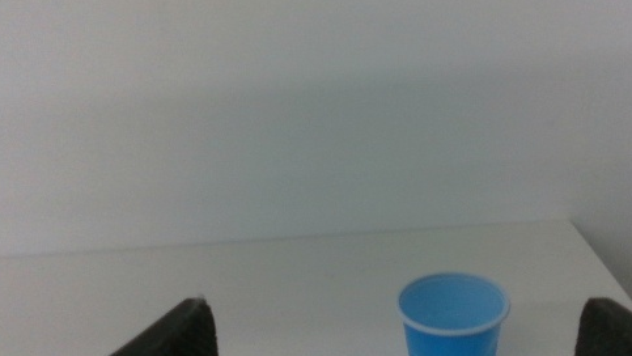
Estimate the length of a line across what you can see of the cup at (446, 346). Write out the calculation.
Physical span ≈ 5.5 cm
Edge pixels: (407, 346), (497, 346)
Span in the image = 497 − 407 = 90 px
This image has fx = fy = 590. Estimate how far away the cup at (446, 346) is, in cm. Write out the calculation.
Depth = focal length × physical span / span in the image = 590 × 5.5 / 90 = 36.1 cm
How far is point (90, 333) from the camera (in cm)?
51.9
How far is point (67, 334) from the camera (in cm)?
51.9
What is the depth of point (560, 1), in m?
0.58
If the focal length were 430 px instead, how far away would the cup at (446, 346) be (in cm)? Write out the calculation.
Depth = focal length × physical span / span in the image = 430 × 5.5 / 90 = 26.3 cm
